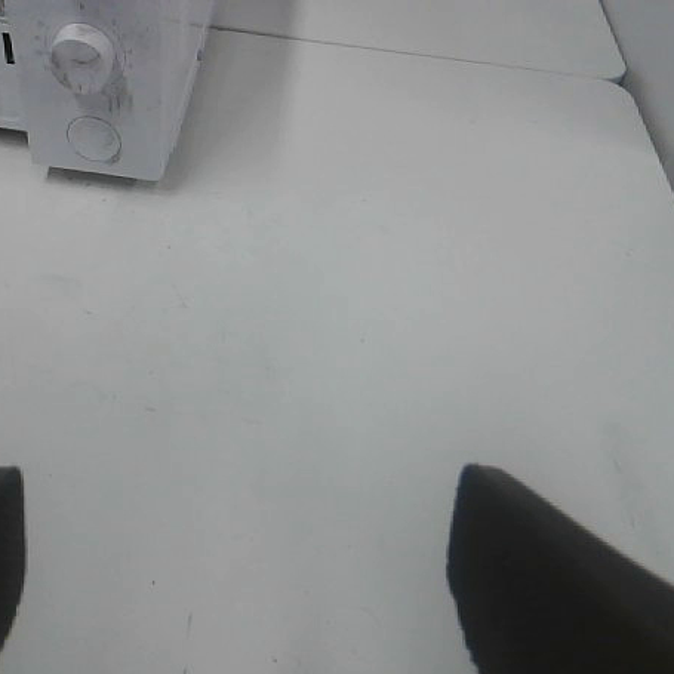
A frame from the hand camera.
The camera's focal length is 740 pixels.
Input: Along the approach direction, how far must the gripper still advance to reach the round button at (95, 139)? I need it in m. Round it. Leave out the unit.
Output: 0.41
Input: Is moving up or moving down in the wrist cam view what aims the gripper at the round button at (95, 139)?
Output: up
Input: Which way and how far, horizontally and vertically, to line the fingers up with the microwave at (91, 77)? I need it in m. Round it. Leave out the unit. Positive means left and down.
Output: (+0.08, -0.05)
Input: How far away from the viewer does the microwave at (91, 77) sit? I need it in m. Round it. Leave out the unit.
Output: 0.44
